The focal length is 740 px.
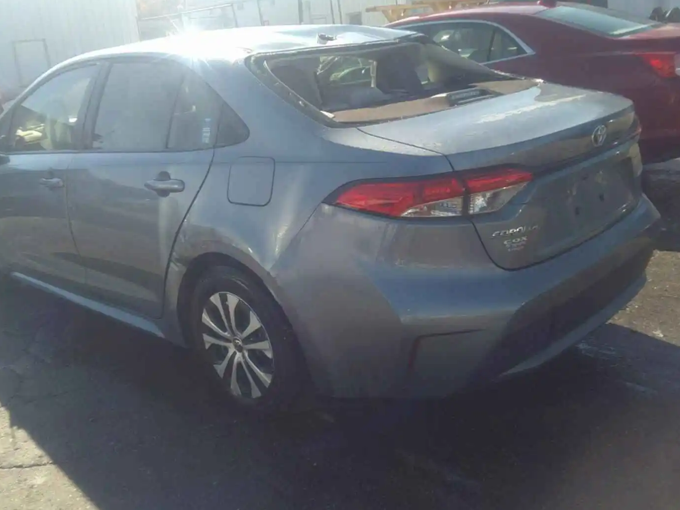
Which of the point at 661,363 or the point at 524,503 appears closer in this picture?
the point at 524,503

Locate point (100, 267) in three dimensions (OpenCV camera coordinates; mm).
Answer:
(-1222, 62, 3726)

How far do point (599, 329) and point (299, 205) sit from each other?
6.17ft

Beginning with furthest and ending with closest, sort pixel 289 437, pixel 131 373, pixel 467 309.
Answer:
1. pixel 131 373
2. pixel 289 437
3. pixel 467 309

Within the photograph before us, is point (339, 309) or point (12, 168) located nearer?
point (339, 309)

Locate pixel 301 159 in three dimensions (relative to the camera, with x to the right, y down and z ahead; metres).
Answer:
(-0.14, -0.35, 2.75)

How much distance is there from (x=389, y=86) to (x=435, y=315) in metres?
1.55

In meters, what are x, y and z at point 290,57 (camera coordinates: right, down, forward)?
(-0.22, -0.89, 3.32)

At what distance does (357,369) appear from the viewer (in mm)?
2729

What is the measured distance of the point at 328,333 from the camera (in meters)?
2.72

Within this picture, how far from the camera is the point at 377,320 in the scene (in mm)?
2579

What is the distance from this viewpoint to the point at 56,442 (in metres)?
3.20

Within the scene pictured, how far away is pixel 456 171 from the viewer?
2.51 meters

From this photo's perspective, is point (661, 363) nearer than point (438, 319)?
No

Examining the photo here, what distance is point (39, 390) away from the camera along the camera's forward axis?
12.0 ft

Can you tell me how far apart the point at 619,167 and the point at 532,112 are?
480mm

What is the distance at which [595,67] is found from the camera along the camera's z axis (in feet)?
18.6

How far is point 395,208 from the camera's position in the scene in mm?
2526

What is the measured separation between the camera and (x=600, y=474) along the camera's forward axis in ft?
8.99

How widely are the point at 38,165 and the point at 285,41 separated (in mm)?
1578

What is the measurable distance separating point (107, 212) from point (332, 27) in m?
1.54

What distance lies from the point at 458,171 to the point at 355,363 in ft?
2.59

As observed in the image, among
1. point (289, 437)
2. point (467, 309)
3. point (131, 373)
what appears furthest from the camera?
point (131, 373)
